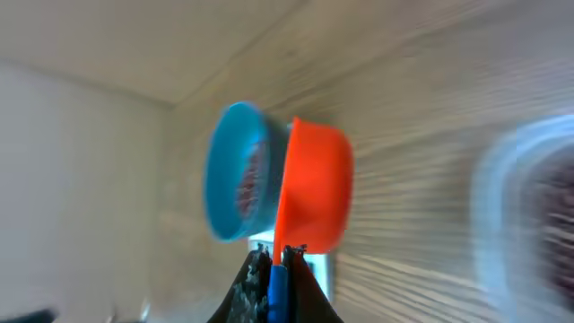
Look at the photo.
What's the left-right and up-down distance between where the gripper is pointing and the orange scoop?
Needs 1 cm right and 2 cm up to point at the orange scoop.
The blue bowl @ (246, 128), left or right of the fingertips, and how much?
6 cm left or so.
how far ahead along the gripper direction is the orange scoop
Close to 3 cm.
